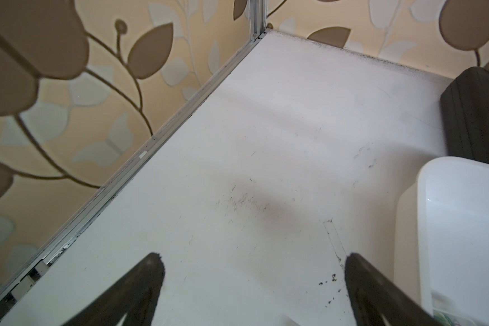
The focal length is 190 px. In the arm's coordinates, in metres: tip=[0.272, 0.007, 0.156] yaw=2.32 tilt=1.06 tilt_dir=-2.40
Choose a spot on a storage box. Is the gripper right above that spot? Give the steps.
Storage box: pixel (466, 223)
Spot straight below the gripper: (252, 278)
Gap right in the image ≈ 0.271 m
Gap up in the image ≈ 0.057 m
Image right, in the arm's axes = (cos(yaw), sin(yaw)) = (cos(2.32), sin(2.32)) = (-0.681, 0.732)
Image up, in the arm's axes = (-sin(yaw), cos(yaw)) = (-0.732, -0.681)
Move = gap right × image right + gap up × image up = 0.271 × (-0.681, 0.732) + 0.057 × (-0.732, -0.681) = (-0.226, 0.160) m
Goal = tip + move = (0.272, 0.007) + (-0.226, 0.160) = (0.046, 0.167) m
Distance to move = √((-0.226)² + 0.160²) = 0.277 m
Lined up (within 0.02 m)? 0.277 ≥ 0.02, so no
